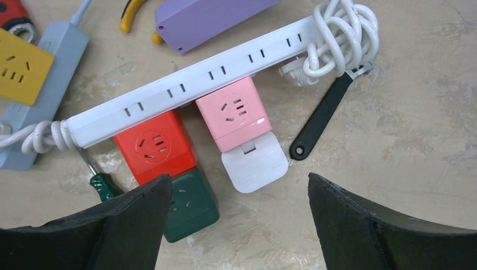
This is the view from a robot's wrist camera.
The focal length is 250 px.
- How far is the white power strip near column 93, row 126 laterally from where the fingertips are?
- Maybe 132 mm to the left.
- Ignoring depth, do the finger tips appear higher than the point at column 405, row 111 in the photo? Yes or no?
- No.
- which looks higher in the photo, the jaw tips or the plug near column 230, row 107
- In the photo, the plug near column 230, row 107 appears higher than the jaw tips.
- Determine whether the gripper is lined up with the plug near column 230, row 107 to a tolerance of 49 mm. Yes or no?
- Yes
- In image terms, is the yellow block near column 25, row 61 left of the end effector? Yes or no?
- Yes
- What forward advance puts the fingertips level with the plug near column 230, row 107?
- About 102 mm, forward only.
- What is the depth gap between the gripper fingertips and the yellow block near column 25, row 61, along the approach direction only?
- It's 134 mm.
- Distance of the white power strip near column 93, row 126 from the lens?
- Close to 218 mm.
